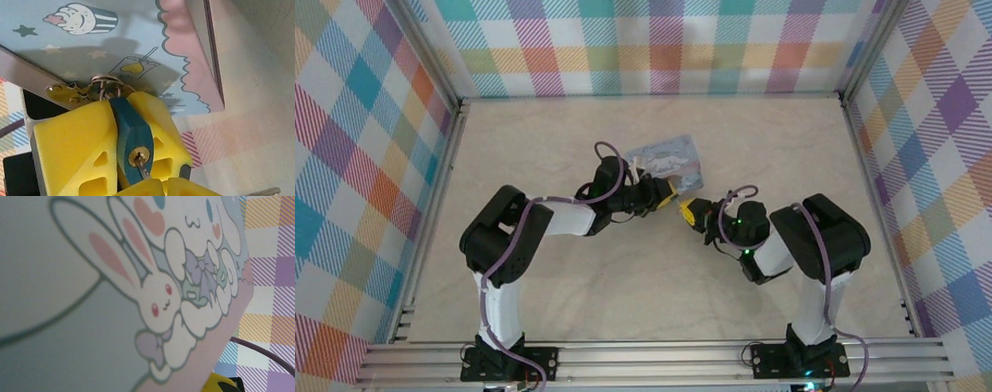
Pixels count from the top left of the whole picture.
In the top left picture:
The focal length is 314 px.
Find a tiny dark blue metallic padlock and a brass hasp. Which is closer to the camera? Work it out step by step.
Tiny dark blue metallic padlock: pixel (131, 138), depth ≈ 10.4 cm
Brass hasp: pixel (77, 92), depth ≈ 12.9 cm
Compare the depths: 10.4 < 12.9
Answer: tiny dark blue metallic padlock
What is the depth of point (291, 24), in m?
0.14
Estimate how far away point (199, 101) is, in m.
0.16
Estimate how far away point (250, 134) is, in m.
0.26
